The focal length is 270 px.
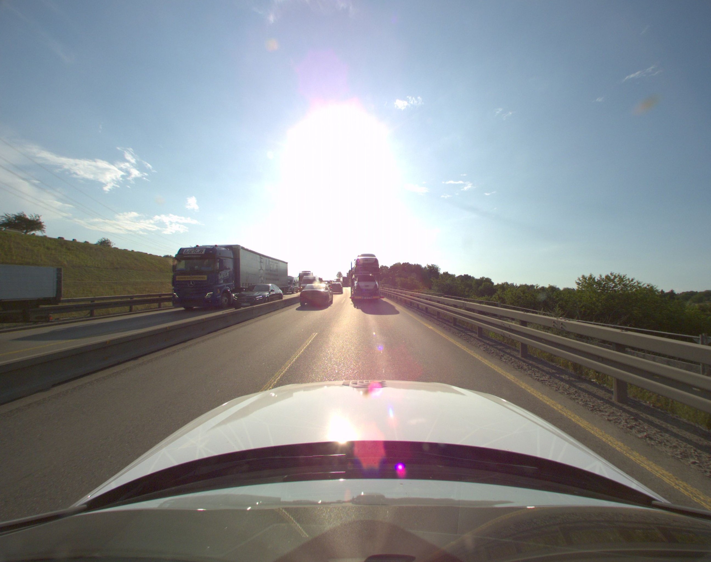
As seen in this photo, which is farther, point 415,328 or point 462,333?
point 415,328

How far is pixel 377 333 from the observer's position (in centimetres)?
793

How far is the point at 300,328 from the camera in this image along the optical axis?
8828 mm

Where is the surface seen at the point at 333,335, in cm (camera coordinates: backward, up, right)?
(-756, -158, -78)

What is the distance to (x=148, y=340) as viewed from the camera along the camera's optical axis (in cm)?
587

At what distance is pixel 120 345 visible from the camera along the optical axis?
17.0 feet

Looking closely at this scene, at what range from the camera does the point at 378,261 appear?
943 inches

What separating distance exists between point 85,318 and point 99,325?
7.56 ft

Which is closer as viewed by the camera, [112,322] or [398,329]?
[398,329]

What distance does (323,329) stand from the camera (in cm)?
849

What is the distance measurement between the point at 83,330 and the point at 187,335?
4.82 metres

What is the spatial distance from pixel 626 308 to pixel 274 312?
38069mm

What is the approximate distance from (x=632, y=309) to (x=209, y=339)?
4117 cm

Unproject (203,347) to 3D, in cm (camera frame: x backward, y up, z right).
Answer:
(-624, -158, -368)

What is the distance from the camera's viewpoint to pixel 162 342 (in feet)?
20.5

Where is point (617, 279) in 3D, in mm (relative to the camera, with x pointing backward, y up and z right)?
(-33625, 41, 32488)

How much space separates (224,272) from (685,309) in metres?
50.7

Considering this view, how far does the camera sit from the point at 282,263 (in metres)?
29.1

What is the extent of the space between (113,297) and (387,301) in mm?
16324

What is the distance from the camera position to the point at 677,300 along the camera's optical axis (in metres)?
31.4

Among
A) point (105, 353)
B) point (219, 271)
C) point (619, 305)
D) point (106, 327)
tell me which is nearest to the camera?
point (105, 353)

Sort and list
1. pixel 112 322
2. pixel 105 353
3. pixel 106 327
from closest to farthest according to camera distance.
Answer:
pixel 105 353
pixel 106 327
pixel 112 322

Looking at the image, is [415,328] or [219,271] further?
[219,271]
